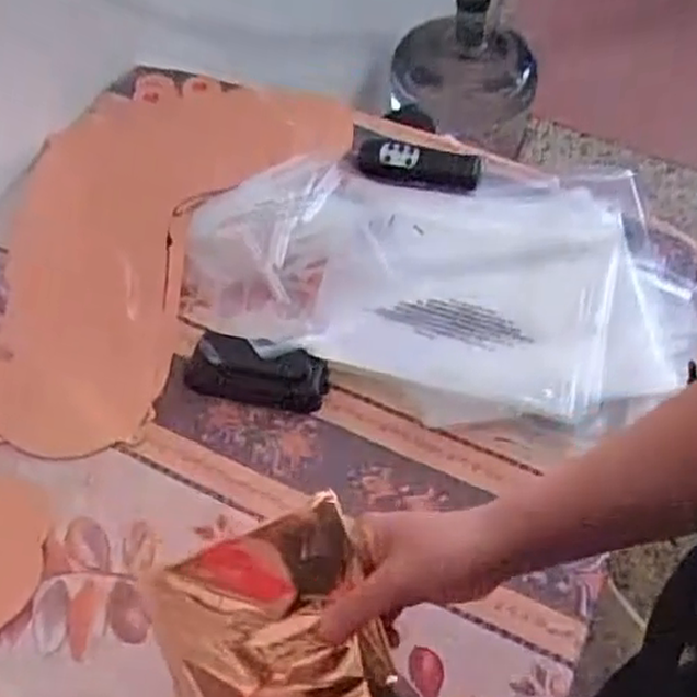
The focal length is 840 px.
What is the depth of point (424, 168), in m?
0.802
